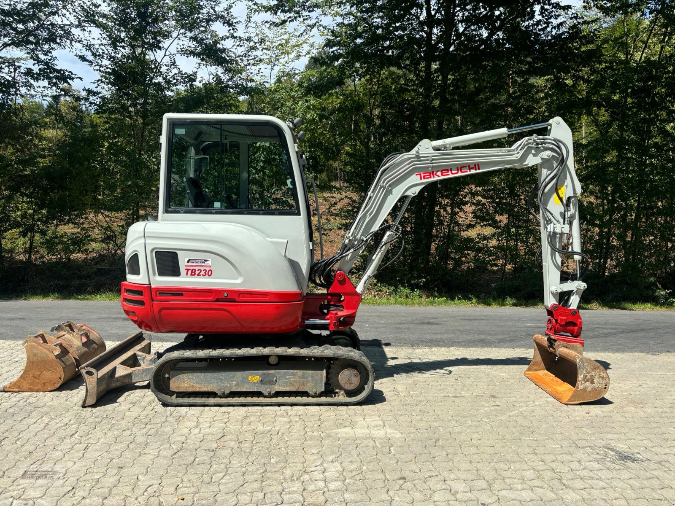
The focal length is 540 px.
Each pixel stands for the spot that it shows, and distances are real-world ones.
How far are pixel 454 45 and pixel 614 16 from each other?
4.17m

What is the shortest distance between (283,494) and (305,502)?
18cm

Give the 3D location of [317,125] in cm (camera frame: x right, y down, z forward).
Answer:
(-55, -349, 1480)

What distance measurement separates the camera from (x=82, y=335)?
621 centimetres

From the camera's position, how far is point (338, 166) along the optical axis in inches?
568

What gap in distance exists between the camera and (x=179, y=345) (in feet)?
18.7

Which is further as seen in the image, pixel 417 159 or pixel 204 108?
pixel 204 108

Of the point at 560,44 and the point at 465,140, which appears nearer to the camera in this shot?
the point at 465,140

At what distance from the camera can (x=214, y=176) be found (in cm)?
530

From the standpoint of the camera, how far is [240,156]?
17.7 ft

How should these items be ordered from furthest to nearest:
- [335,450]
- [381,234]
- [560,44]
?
1. [560,44]
2. [381,234]
3. [335,450]

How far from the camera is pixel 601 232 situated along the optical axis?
45.2 ft

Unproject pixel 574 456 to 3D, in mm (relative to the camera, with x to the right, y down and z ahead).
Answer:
(1855, 1591, 4246)

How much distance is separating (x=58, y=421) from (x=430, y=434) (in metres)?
3.29

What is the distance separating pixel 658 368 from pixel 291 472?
5256 millimetres

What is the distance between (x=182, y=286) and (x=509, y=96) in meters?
11.1

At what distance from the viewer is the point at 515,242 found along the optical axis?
1404cm

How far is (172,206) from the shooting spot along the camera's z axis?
523 centimetres

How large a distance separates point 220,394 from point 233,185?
205 centimetres

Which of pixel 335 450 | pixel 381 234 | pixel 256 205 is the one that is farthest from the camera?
pixel 381 234

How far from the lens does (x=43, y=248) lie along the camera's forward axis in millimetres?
14219

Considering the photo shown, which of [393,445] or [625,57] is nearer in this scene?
[393,445]

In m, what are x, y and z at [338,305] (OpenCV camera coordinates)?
(0.02, 0.57, 5.88)
